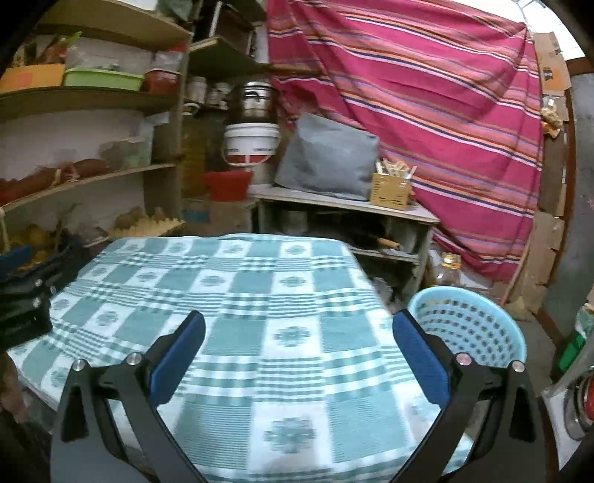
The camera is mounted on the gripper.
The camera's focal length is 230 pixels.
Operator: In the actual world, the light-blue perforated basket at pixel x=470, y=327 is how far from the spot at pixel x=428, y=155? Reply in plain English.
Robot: The real-world distance between the light-blue perforated basket at pixel x=470, y=327 and the spot at pixel x=428, y=155 is approximately 97.2 cm.
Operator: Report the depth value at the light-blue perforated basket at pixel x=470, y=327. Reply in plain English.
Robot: Measured from the camera, the light-blue perforated basket at pixel x=470, y=327 is 36.9 cm away.
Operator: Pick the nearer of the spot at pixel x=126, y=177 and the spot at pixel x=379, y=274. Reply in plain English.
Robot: Comparing the spot at pixel x=126, y=177 and the spot at pixel x=379, y=274, the smaller distance from the camera belongs to the spot at pixel x=126, y=177.
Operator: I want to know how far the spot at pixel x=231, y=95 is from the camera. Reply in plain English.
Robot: The spot at pixel x=231, y=95 sits 97.9 cm from the camera.
